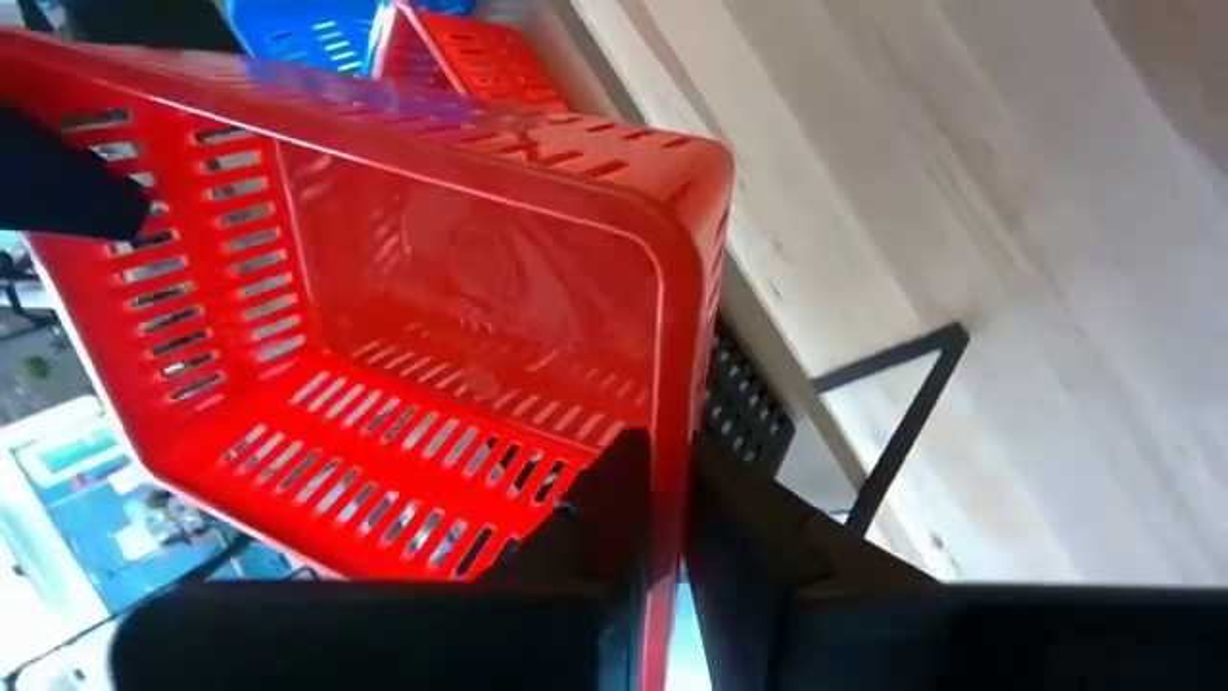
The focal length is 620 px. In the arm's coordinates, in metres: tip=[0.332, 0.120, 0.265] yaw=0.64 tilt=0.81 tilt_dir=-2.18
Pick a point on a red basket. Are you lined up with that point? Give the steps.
Red basket: pixel (467, 54)
Spot straight below the gripper: (1081, 150)
Gap right in the picture ≈ -0.181 m
Gap up in the picture ≈ 0.041 m
Picture right, in the arm's axes = (cos(yaw), sin(yaw)) = (cos(0.64), sin(0.64)) = (0.802, 0.597)
Picture up, in the arm's axes = (-sin(yaw), cos(yaw)) = (-0.597, 0.802)
Move = gap right × picture right + gap up × picture up = -0.181 × (0.802, 0.597) + 0.041 × (-0.597, 0.802) = (-0.170, -0.075) m
New position = tip + move = (0.332, 0.120) + (-0.170, -0.075) = (0.162, 0.045) m
Length of the move = √((-0.170)² + (-0.075)²) = 0.186 m
Lined up (within 0.02 m)? 0.186 ≥ 0.02, so no
